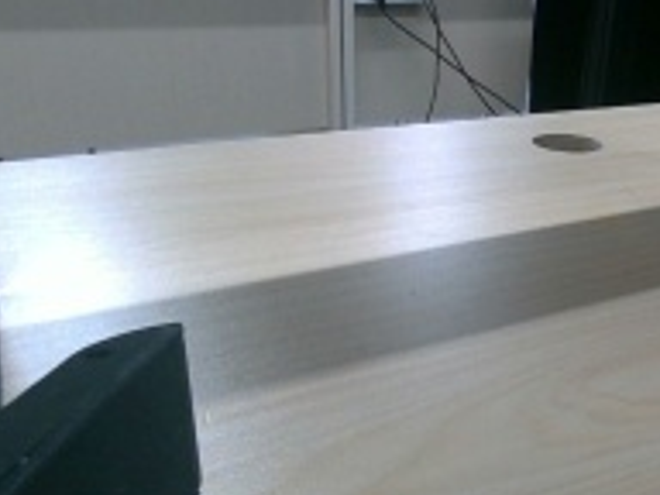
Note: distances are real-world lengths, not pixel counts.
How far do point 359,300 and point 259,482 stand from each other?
13.6 centimetres

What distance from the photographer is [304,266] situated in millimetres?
405

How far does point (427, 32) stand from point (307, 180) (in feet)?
3.438

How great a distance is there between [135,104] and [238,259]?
40.64 inches

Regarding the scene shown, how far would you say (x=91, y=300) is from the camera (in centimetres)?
37.4

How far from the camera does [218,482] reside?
0.247 m

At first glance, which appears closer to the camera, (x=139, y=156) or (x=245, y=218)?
(x=245, y=218)

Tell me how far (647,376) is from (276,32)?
121.9cm

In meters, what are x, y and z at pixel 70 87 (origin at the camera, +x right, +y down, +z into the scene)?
(-0.415, -0.259, 1.339)

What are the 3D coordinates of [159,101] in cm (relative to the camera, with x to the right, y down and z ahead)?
(-28.5, -25.1, 138.8)

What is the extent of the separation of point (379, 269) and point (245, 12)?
1.079 meters

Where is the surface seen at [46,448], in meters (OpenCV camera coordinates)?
(-0.025, 0.018, 0.071)

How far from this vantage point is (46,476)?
0.070m

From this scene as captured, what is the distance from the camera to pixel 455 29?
1520mm

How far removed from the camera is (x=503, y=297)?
36.5 centimetres

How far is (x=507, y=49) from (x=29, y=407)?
5.256ft

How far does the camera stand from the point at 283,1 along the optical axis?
1394 millimetres

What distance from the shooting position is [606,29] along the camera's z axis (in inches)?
50.22

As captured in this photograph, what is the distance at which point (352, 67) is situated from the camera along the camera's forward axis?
1474mm

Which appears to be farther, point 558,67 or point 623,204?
point 558,67

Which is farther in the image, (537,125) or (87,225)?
(537,125)

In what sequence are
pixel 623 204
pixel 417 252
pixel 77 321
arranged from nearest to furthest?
pixel 77 321
pixel 417 252
pixel 623 204

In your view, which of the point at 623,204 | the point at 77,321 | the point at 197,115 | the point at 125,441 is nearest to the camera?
the point at 125,441
